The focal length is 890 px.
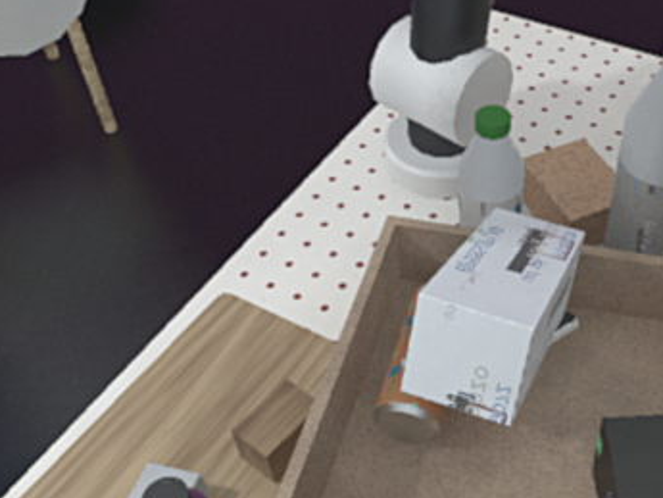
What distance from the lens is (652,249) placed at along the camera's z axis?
2.372 ft

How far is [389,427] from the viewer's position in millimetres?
695

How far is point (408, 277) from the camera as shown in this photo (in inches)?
32.48

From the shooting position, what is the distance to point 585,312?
776mm

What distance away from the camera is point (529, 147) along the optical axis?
948 mm

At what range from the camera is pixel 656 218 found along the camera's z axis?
69.7cm

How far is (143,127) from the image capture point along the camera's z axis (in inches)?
87.53

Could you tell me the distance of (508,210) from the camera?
75.3 cm

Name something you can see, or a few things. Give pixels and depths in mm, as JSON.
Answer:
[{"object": "block", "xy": [273, 429], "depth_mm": 690}]
